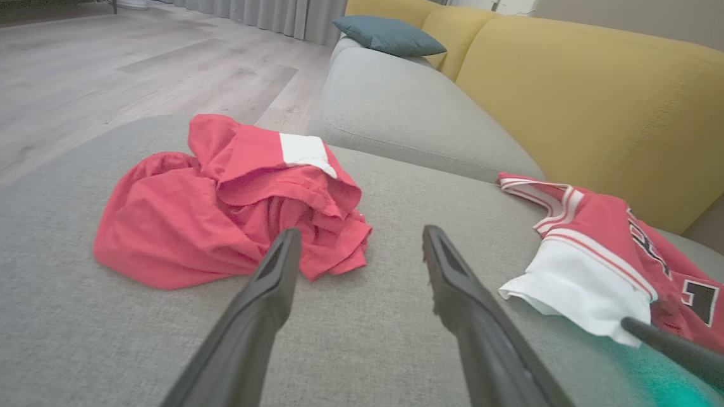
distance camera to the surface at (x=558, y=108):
79.2 centimeters.
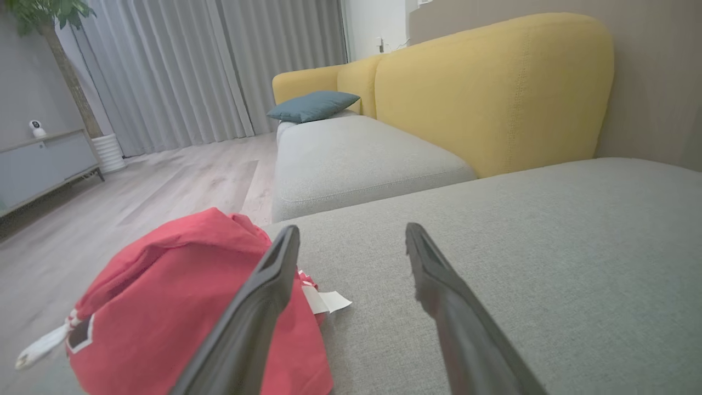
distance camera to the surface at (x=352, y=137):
103.0 centimeters.
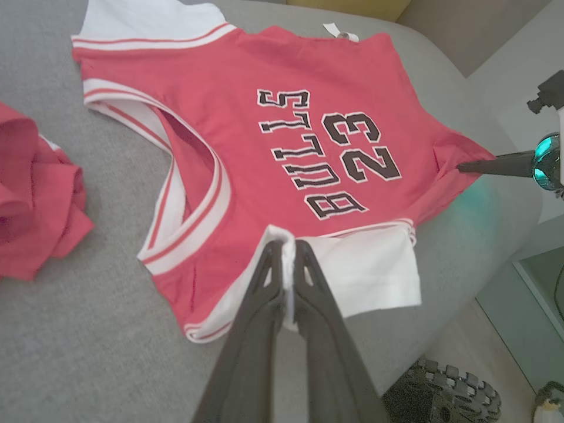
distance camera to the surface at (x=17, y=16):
23.9 centimeters.
